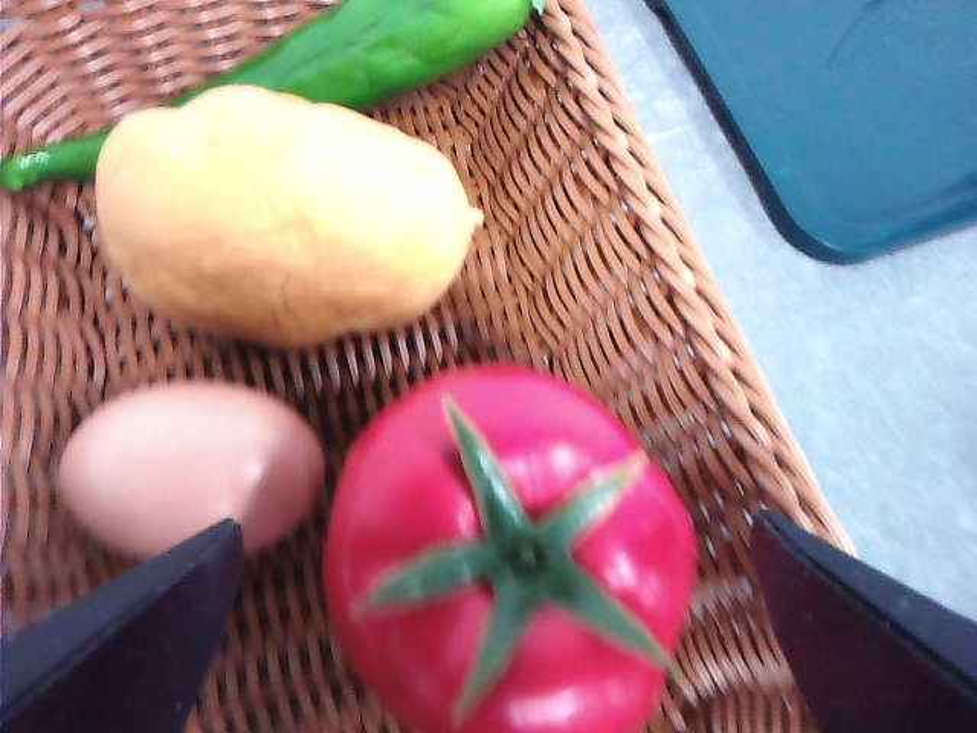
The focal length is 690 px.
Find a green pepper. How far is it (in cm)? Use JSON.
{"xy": [364, 52], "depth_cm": 20.3}
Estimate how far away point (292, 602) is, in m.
0.189
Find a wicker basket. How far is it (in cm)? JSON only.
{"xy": [585, 283], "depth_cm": 19.9}
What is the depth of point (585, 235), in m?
0.197
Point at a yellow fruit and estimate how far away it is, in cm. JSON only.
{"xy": [269, 217], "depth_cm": 16.4}
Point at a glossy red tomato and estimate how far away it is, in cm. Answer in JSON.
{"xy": [510, 545], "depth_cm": 12.9}
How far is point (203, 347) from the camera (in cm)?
21.3
